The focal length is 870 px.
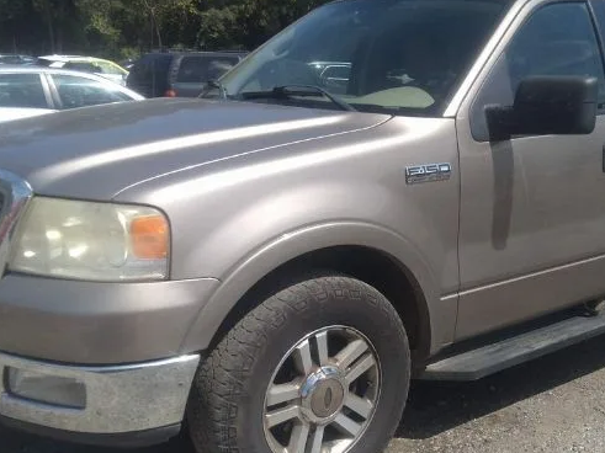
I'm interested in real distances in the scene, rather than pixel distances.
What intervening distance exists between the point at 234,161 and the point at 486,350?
144cm

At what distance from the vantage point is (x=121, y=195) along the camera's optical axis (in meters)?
2.66

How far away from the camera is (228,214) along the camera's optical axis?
2750 millimetres

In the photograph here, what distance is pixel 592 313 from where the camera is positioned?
4.11 m

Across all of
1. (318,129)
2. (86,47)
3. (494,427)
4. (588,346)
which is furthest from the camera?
(86,47)

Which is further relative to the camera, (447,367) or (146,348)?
(447,367)

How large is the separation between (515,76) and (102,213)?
1870 mm

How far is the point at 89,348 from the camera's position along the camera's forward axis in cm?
260

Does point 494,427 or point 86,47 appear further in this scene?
point 86,47

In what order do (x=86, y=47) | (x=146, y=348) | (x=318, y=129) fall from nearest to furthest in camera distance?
(x=146, y=348), (x=318, y=129), (x=86, y=47)

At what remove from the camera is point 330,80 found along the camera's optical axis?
3.88m

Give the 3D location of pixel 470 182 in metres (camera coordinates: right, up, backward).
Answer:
(0.65, 0.17, -3.35)

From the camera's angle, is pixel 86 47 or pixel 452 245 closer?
pixel 452 245

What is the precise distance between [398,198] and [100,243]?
1.09m

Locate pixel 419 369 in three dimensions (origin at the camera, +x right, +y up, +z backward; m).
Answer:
(0.47, -0.58, -3.45)

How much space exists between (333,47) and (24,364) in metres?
2.14

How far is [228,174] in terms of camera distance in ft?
9.18

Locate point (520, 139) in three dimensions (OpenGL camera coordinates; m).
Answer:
(0.89, 0.36, -3.51)

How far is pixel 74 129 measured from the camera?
3.33 m

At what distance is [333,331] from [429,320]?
1.55 ft

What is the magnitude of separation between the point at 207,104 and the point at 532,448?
2041 millimetres

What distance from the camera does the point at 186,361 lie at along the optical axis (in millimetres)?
2679

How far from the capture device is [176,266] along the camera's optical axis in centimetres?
265
